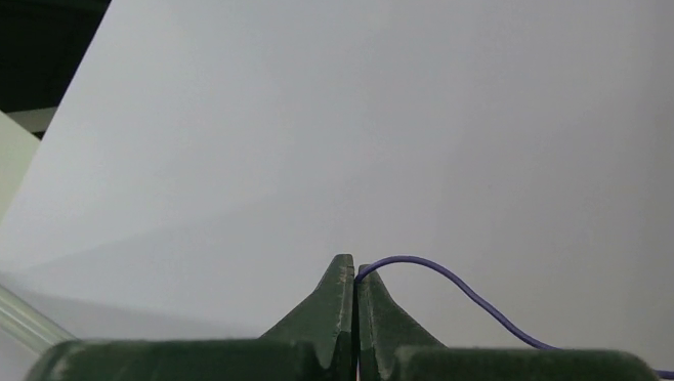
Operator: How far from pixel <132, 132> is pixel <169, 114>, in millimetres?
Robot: 54 mm
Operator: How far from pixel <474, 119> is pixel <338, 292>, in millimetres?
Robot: 400 mm
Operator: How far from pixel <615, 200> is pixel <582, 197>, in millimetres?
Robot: 34 mm
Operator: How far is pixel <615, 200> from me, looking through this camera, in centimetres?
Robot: 46.1 cm
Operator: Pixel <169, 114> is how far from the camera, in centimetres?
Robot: 52.5 cm
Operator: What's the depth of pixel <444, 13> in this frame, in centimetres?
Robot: 44.7 cm
